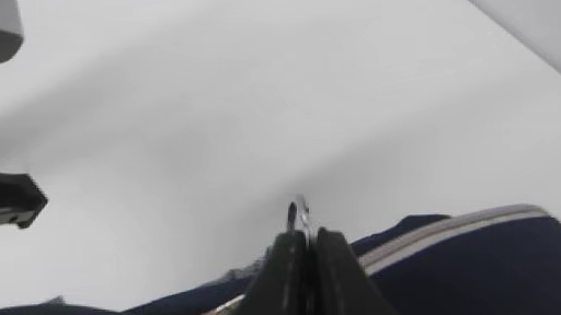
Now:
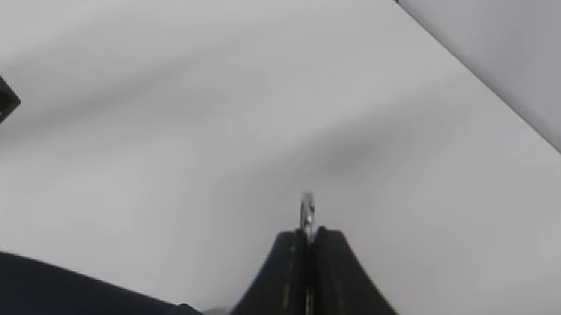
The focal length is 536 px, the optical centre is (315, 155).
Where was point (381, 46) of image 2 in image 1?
[460, 39]
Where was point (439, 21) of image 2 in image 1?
[510, 14]
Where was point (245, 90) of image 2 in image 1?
[345, 83]
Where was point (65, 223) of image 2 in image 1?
[216, 203]
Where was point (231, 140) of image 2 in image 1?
[342, 127]
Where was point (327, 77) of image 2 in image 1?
[415, 68]
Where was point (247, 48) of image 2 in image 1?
[339, 46]
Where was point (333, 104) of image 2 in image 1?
[425, 92]
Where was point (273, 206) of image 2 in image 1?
[388, 180]
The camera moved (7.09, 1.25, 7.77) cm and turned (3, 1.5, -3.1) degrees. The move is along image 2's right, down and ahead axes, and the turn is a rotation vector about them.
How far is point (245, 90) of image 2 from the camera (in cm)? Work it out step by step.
Same point in image 1: (345, 83)
Lens distortion: small
Without the rotation = (345, 83) rotated by (-3, -1.5, 3.1) degrees = (334, 113)
Parallax in x = 334 - 245 = 89 px
Pixels from centre = 334 - 315 = 19 px
Depth = (focal length × move right - pixels from centre × move ahead) / parallax = (536 × 7.09 - 19 × 7.77) / 89 = (3800.24 - 147.63) / 89 = 3652.61 / 89 = 41.0 cm
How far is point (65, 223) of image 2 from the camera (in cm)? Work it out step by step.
Same point in image 1: (216, 203)
Lens distortion: small
Without the rotation = (216, 203) rotated by (-3, -1.5, 3.1) degrees = (198, 226)
Parallax in x = 198 - 65 = 133 px
Pixels from centre = 198 - 315 = -117 px
Depth = (focal length × move right - pixels from centre × move ahead) / parallax = (536 × 7.09 - (-117) × 7.77) / 133 = (3800.24 - (-909.09)) / 133 = 4709.33 / 133 = 35.4 cm
